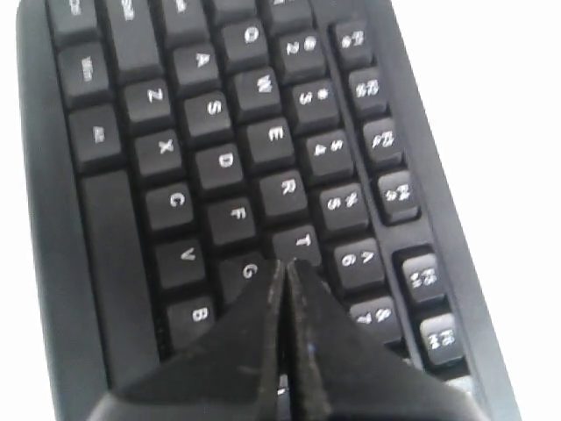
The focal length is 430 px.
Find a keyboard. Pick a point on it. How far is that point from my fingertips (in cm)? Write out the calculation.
Where the fingertips would meet: pixel (285, 314), depth ≈ 12.0 cm
Keyboard: pixel (220, 167), depth ≈ 14.6 cm
Forward = object depth - fingertip depth = 14.6 - 12.0 = 2.6 cm
Right of the fingertips ≈ -2.2 cm
Down from the fingertips ≈ -4.3 cm
Total distance = √(forward² + right² + down²) = √(2.6² + (-2.2)² + (-4.3)²) = 5.5 cm
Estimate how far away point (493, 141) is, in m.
0.172
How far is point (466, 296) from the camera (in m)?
0.142
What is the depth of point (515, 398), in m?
0.136
